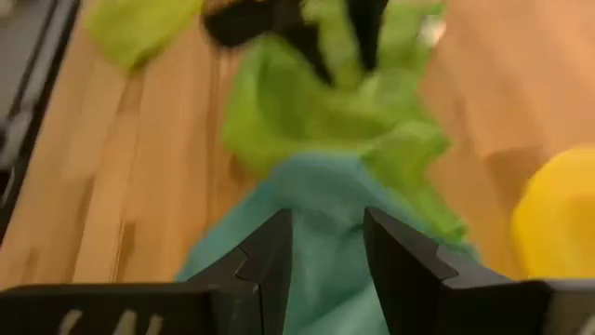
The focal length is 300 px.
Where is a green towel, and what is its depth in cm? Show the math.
Position in the image: (363, 117)
Opposite edges: (227, 117), (432, 121)
Size in the image = sqrt((432 - 227)^2 + (121 - 117)^2) = 205 px
Physical size ≈ 18.3 cm
Depth = focal length * physical size / size in the image = 300 * 18.3 / 205 = 26.8 cm
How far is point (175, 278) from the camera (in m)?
0.241
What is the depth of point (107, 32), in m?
0.383
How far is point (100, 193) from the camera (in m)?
0.294
